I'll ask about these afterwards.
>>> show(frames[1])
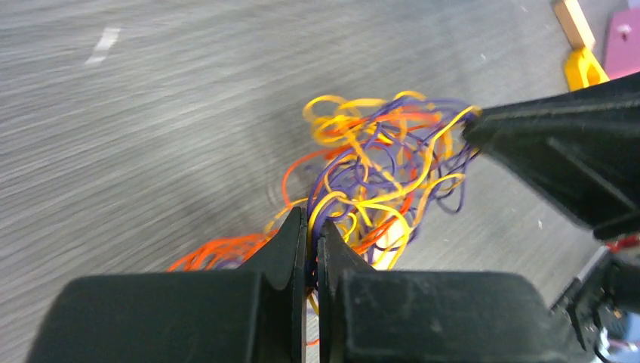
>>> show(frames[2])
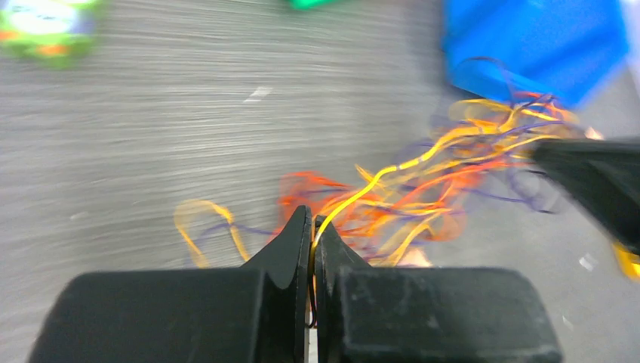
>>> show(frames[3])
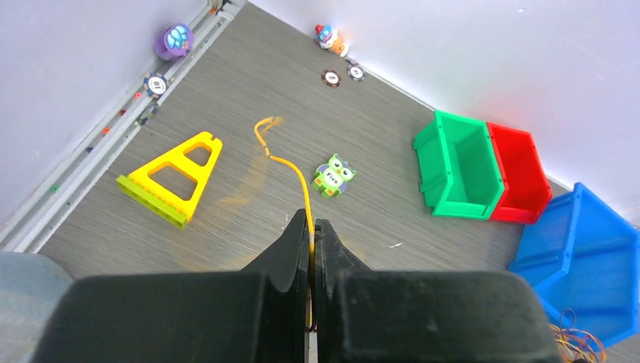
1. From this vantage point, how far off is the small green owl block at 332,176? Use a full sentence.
The camera is separated from the small green owl block at 332,176 by 52.0 cm.
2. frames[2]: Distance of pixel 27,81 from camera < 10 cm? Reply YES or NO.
NO.
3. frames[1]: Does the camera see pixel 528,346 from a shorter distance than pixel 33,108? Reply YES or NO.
YES.
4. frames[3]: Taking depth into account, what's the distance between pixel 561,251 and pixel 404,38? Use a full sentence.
The straight-line distance between pixel 561,251 and pixel 404,38 is 45.2 cm.
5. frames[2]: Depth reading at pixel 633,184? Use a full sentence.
Pixel 633,184 lies at roughly 18.6 cm from the camera.
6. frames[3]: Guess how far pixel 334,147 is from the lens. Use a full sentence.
The distance from the camera to pixel 334,147 is 56.8 cm.
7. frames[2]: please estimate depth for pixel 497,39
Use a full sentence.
The estimated depth of pixel 497,39 from the camera is 31.2 cm.
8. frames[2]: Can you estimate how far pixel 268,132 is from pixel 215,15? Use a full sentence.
The estimated distance from pixel 268,132 to pixel 215,15 is 11.4 cm.
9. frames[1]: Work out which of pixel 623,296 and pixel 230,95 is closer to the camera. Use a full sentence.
Of pixel 623,296 and pixel 230,95, the lower depth value goes to pixel 230,95.
